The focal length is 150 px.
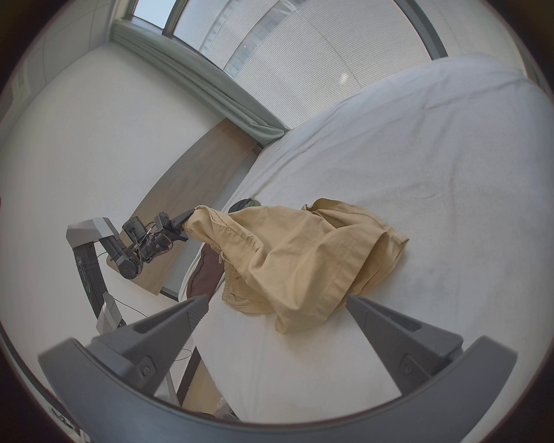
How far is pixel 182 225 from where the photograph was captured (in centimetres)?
35.7

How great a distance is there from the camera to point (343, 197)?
11.49 inches

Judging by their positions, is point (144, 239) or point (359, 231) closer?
point (359, 231)

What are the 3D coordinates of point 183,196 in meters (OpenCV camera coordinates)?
(-0.631, -0.172, 0.904)

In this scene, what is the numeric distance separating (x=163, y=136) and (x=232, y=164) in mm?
604

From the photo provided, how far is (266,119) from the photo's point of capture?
3.586 ft

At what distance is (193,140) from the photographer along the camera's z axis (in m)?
1.011

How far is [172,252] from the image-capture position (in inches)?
31.93

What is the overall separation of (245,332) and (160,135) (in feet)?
4.375

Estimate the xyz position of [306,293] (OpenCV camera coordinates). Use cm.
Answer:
(3.2, 7.6, 14.7)

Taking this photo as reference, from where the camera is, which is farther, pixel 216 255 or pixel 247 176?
pixel 247 176

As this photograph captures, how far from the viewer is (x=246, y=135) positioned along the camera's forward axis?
1285 millimetres

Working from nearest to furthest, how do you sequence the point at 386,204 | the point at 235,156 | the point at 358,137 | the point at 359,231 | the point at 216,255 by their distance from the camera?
1. the point at 359,231
2. the point at 386,204
3. the point at 358,137
4. the point at 216,255
5. the point at 235,156

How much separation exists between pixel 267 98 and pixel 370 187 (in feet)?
4.151

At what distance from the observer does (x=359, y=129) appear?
0.398m

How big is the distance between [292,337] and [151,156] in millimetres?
1262

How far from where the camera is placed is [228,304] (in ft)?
1.197

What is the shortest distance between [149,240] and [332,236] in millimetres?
443

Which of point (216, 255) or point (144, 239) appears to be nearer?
point (144, 239)

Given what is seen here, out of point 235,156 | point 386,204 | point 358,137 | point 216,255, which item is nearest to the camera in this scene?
point 386,204

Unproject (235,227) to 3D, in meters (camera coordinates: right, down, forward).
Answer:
(-0.083, 0.013, 0.294)

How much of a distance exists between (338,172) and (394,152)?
14.2cm

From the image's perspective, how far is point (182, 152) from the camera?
954 mm
